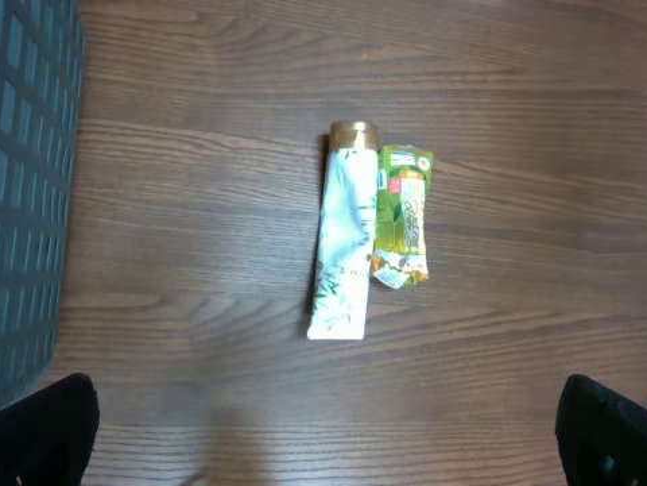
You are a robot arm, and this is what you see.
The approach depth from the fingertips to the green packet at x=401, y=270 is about 11.6 inches.
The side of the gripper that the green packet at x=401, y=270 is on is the right.
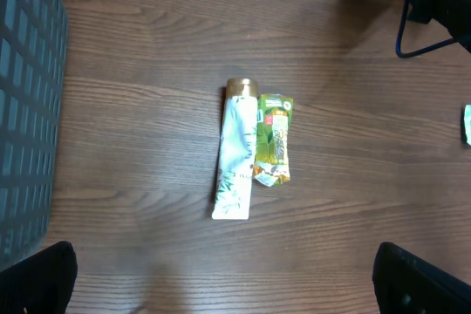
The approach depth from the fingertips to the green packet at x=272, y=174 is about 11.6 inches.
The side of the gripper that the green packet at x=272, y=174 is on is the right.
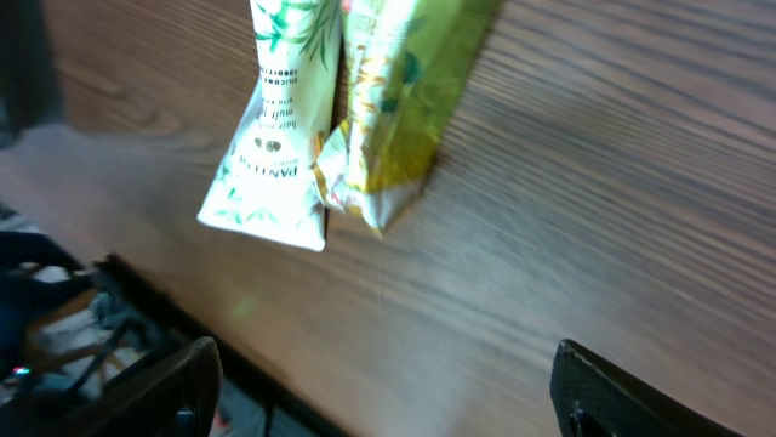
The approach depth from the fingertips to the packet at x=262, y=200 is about 4.7 inches.
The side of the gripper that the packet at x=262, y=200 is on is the left.
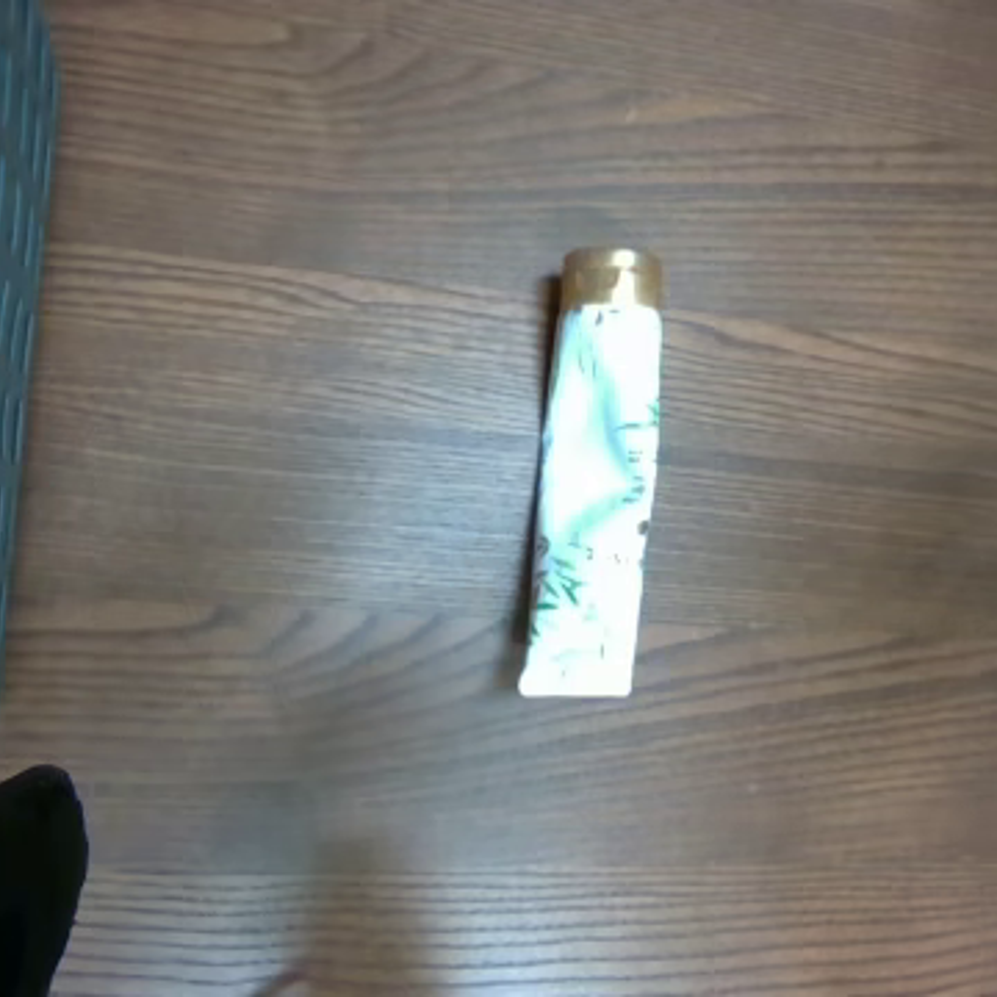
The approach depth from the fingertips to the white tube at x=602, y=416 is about 12.7 inches.
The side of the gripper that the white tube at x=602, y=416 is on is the right.
